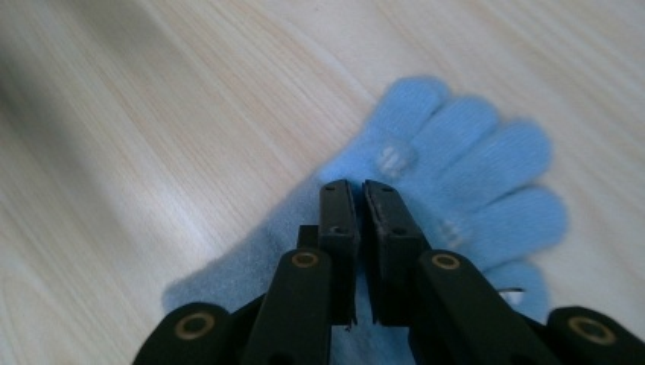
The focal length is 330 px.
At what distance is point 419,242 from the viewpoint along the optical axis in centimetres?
7.3

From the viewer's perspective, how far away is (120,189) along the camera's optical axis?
5.56 inches

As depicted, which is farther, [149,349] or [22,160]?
[22,160]

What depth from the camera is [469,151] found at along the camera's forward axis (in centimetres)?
12.8

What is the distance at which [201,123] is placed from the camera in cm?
14.5

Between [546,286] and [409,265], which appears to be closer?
[409,265]

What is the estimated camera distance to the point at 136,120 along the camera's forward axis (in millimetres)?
148

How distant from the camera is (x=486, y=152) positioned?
126 millimetres

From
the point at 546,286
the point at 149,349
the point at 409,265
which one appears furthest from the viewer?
the point at 546,286

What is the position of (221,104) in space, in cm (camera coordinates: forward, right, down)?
(14.6, -4.4, -3.5)

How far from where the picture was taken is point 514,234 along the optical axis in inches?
4.78

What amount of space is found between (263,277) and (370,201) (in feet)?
0.155

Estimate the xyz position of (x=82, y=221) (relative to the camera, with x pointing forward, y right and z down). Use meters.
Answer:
(0.140, -0.102, 0.017)

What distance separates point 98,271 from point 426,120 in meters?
0.147

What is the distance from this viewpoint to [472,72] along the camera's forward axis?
13.8cm

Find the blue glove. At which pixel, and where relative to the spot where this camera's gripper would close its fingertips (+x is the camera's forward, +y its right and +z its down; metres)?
[473,174], offset (0.013, 0.049, -0.010)

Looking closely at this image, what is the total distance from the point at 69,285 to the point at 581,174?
20.8 centimetres
